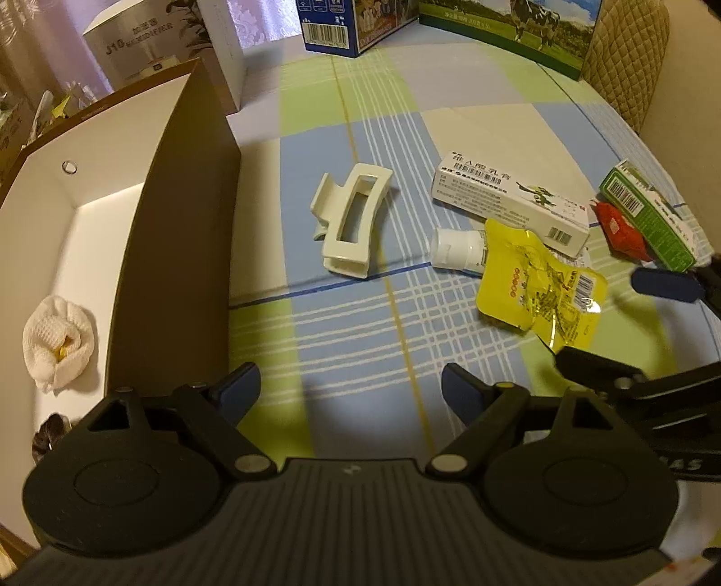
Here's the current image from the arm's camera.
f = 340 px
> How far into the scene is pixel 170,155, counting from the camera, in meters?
approx. 0.159 meters
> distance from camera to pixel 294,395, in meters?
approx. 0.207 meters
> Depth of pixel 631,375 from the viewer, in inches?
approx. 3.9 inches
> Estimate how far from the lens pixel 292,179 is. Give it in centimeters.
approx. 28.5 centimeters
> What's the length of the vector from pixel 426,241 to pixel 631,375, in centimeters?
approx. 17.3 centimeters
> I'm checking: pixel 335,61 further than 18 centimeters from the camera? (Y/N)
Y
